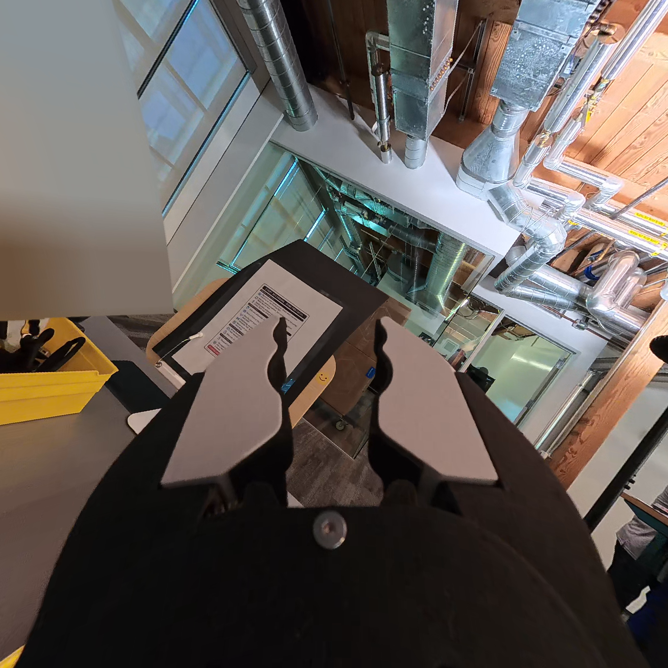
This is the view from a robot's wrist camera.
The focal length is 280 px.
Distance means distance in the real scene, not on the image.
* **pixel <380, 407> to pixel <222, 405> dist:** 45 mm
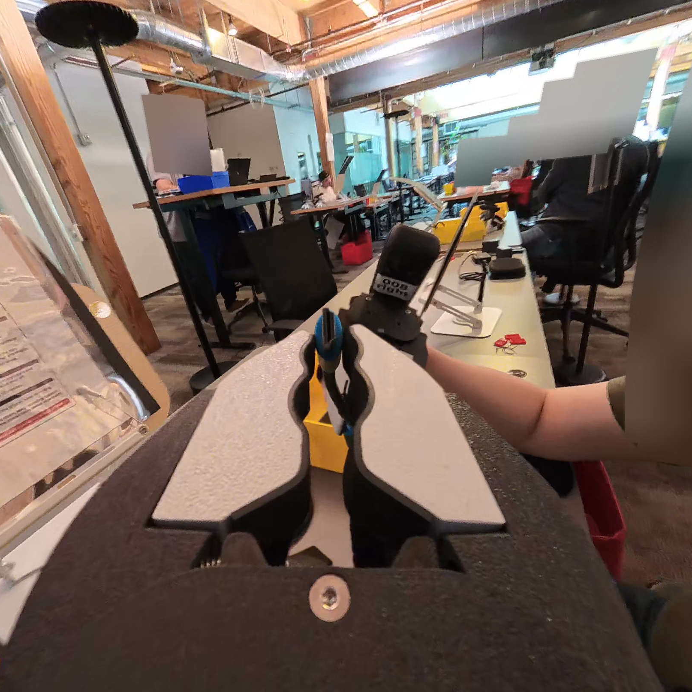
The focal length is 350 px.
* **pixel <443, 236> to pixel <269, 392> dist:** 2199 mm
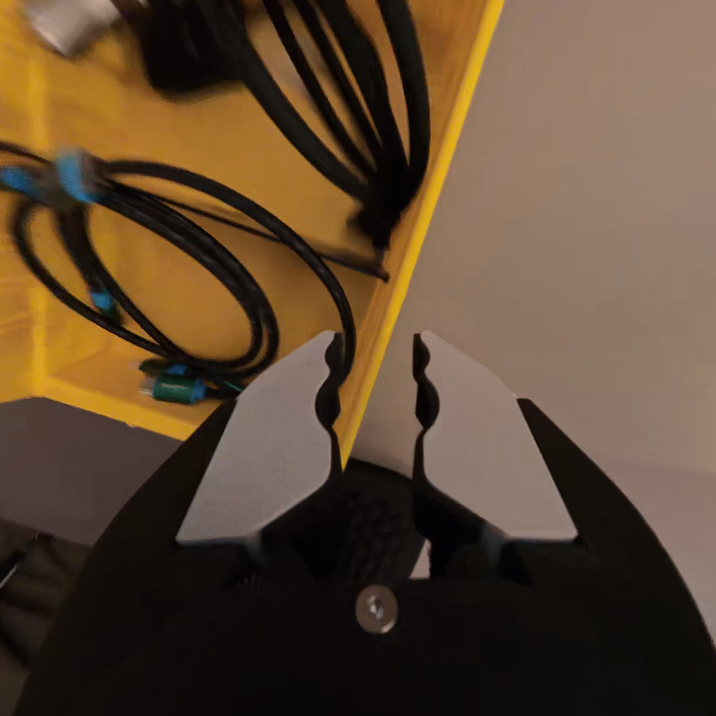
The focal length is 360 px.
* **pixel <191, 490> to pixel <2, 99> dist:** 222 mm
